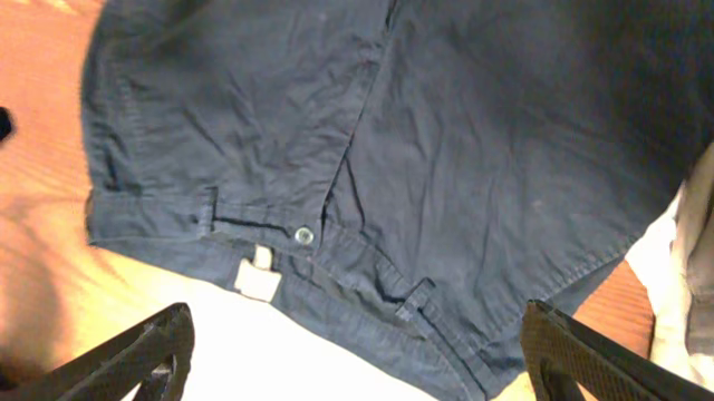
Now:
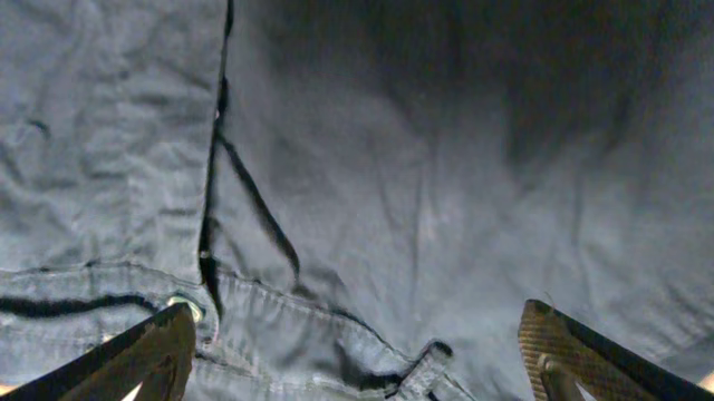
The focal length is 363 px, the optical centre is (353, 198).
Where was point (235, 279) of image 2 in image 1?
[333, 223]
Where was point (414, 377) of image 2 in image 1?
[413, 296]
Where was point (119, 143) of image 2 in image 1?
[304, 152]
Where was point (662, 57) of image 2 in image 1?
[527, 144]
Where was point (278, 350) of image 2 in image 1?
[346, 261]
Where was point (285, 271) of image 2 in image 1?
[357, 222]
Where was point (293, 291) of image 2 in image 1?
[360, 232]
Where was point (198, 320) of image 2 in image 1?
[309, 242]
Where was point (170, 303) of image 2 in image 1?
[298, 231]
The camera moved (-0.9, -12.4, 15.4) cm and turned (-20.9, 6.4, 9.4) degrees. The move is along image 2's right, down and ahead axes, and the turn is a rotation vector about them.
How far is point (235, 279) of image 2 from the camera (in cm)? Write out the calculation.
In image 1: (333, 223)
Lens distortion: small
Without the rotation = (333, 223) rotated by (20.9, -6.4, -9.4) degrees = (283, 94)
Shift in y = 94 - 279 = -185 px
Pixels from centre = 94 - 198 = -104 px
Depth = (focal length * move down - pixels from centre * move ahead) / shift = (363 * (-12.4) - (-104) * 15.4) / (-185) = (-4501.2 - (-1601.6)) / (-185) = -2899.6 / (-185) = 15.7 cm
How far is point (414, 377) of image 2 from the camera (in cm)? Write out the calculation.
In image 1: (413, 296)
Lens distortion: small
Without the rotation = (413, 296) rotated by (20.9, -6.4, -9.4) degrees = (375, 154)
Shift in y = 154 - 377 = -223 px
Pixels from centre = 154 - 198 = -44 px
Depth = (focal length * move down - pixels from centre * move ahead) / shift = (363 * (-12.4) - (-44) * 15.4) / (-223) = (-4501.2 - (-677.6)) / (-223) = -3823.6 / (-223) = 17.1 cm
